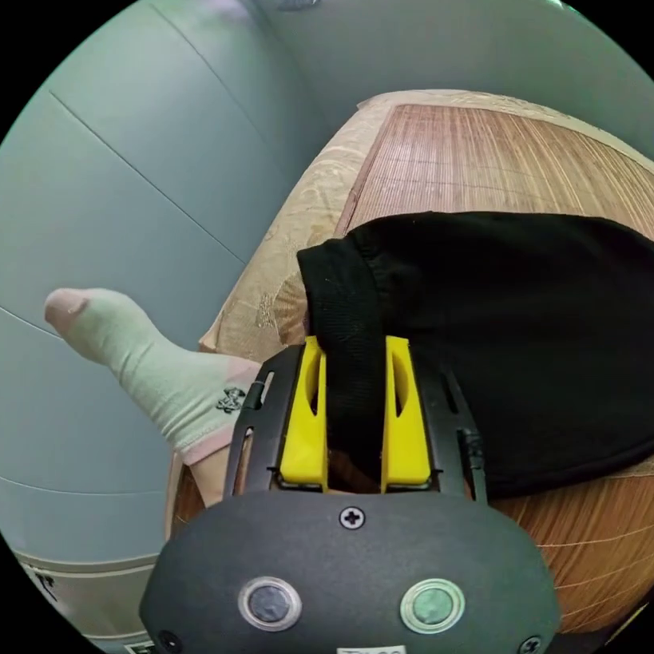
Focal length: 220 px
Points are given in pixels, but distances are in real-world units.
> Distance, the point at 337,164 to the point at 176,272?
822 millimeters.
> Distance, the point at 157,404 to the point at 288,328?
168 millimeters.
> Distance, the point at 314,172 to the point at 222,330?
327 millimeters.
> Please report the distance between the lens and the point at 176,272.
846 millimeters.
> How far into the scene is the point at 288,328, counting from the camera?
276 millimeters.
> what is distance of the point at 157,404 to the camera
153 millimeters.
> Range to the point at 337,164?
369 millimeters.
